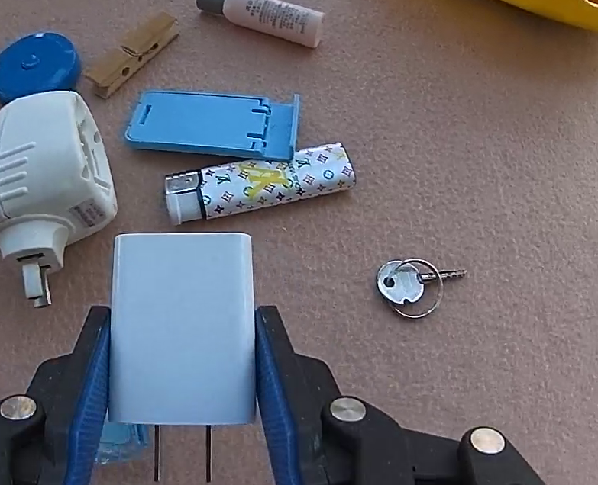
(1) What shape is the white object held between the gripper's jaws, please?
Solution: Rectangular with rounded corners
(2) Of the point at (68, 207) and the point located at (561, 241), which one is farther from the camera?
Solution: point located at (561, 241)
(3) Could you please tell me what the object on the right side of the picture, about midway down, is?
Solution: It is a small silver key on a metal ring.
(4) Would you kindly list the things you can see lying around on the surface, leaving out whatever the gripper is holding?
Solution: Key, lighter, clothespin, white plug adapter, blue stand, small bottle, blue round object
